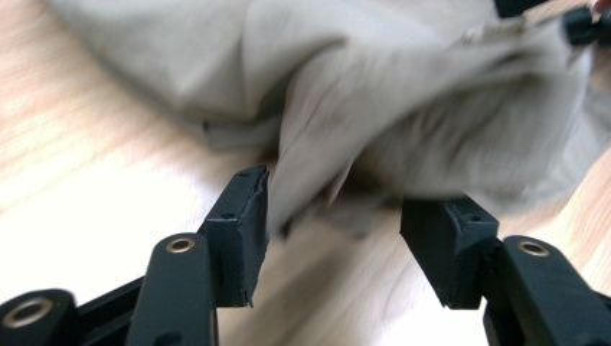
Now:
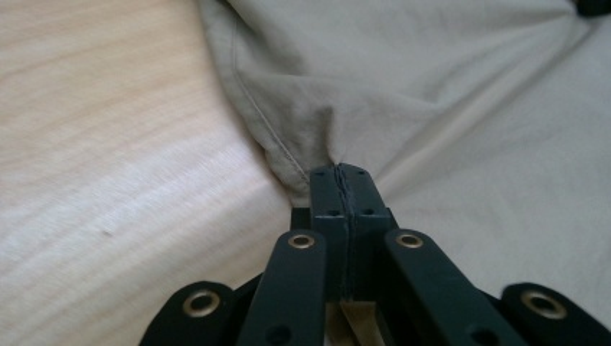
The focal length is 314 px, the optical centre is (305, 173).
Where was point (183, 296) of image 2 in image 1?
on the gripper
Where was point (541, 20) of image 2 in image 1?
out of view
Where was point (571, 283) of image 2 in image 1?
hidden
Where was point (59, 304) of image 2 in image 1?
out of view
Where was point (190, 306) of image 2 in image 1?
on the gripper
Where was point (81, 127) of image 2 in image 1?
out of view
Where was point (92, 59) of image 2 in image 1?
out of view
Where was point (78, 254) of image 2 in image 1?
out of view
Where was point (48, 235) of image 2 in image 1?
out of view
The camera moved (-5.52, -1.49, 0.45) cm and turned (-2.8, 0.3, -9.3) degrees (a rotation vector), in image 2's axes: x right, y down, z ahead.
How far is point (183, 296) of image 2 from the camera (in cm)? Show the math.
Same point in image 1: it moves with the camera, so can't triangulate
Estimated depth: about 6.0 cm
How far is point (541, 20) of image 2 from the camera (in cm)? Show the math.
Same point in image 1: out of view, so can't triangulate
Estimated depth: about 19.2 cm
